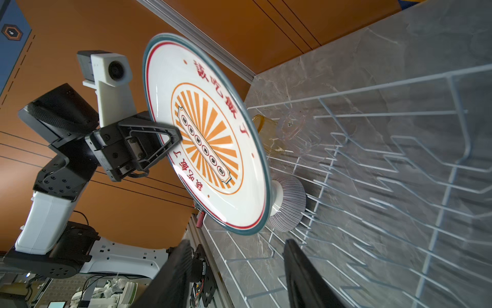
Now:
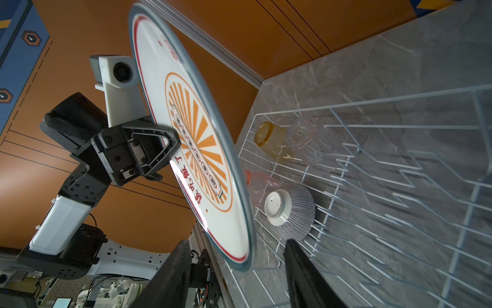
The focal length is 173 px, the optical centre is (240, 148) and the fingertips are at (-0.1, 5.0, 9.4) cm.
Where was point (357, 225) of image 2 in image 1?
[345, 211]
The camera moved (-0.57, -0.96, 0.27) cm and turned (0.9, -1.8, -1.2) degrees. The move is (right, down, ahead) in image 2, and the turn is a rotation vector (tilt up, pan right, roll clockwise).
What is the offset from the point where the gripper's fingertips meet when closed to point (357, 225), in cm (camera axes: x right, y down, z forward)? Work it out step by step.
Same point in image 1: (345, 211)
Lens distortion: small
Corrected for the turn = (345, 211) rotated by (-0.9, 1.8, 1.2) degrees = (352, 218)
Parallax in y = 218 - 225 = -7 px, too small to triangulate
Estimated depth ≈ 26.2 cm
Right of the camera ≈ 17.8 cm
Down from the camera ≈ 10.9 cm
Offset = (right, down, depth) - fingertips = (17.8, 10.9, 26.2) - (-0.1, 5.0, 9.4) = (17.9, 5.9, 16.8) cm
Would the fingertips close on that exact spot? no
